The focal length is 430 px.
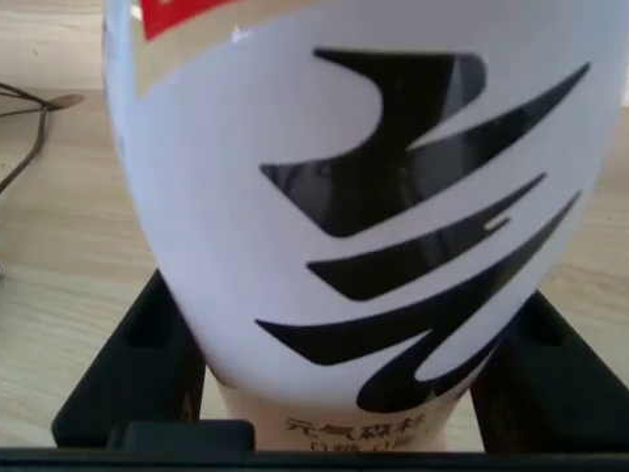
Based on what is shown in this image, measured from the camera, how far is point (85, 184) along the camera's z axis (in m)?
0.318

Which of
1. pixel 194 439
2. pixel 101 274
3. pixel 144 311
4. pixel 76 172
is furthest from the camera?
pixel 76 172

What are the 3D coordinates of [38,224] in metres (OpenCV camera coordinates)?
(-0.187, -0.008, 0.283)

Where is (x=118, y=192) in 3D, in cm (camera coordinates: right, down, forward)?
(-14.1, -3.2, 30.3)

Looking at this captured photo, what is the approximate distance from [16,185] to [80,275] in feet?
0.505

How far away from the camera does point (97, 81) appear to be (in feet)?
1.564

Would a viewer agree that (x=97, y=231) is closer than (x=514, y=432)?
No

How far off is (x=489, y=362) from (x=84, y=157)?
36.3 centimetres

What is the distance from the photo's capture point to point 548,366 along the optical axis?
7.6cm

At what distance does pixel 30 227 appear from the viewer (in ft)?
0.928

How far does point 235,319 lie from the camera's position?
0.220 ft

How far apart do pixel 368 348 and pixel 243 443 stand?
0.075 ft

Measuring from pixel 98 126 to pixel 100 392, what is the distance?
0.394 metres

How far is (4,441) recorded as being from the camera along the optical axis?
6.58 inches

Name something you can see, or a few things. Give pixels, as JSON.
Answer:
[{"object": "bottle", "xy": [366, 224]}]

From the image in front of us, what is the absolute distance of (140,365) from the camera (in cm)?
7.6

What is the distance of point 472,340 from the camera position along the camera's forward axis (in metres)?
0.071
